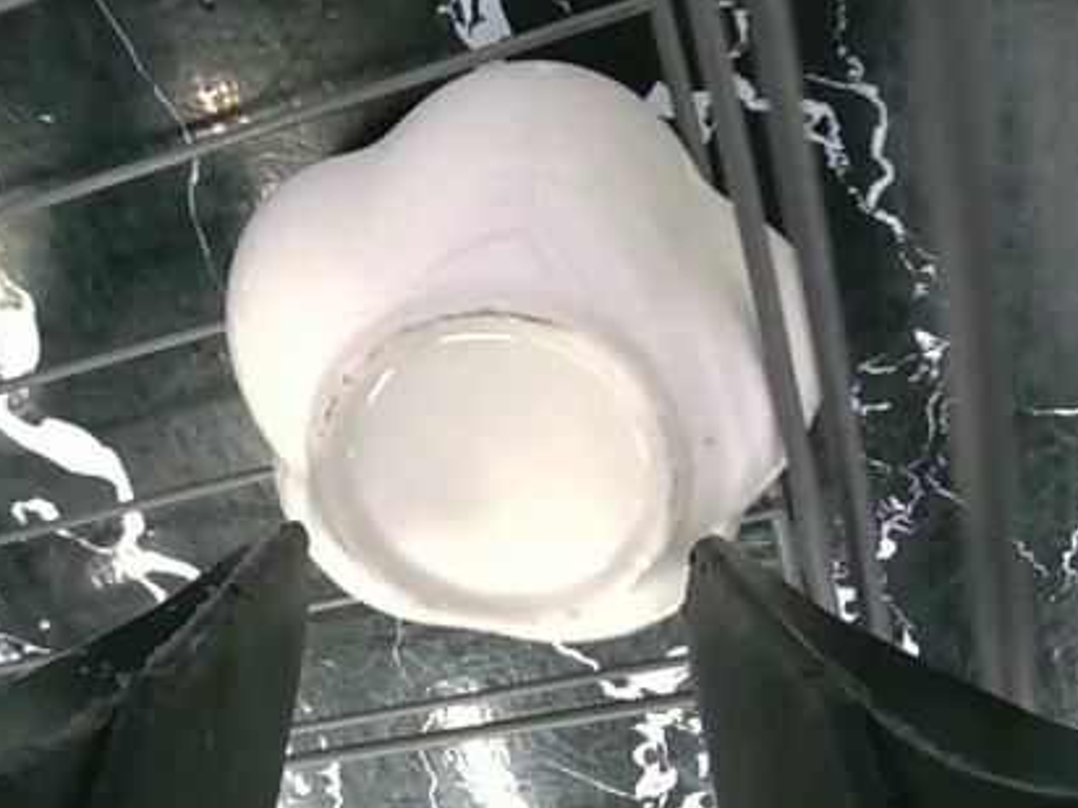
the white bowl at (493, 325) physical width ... 8 cm
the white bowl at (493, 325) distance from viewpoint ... 13 cm
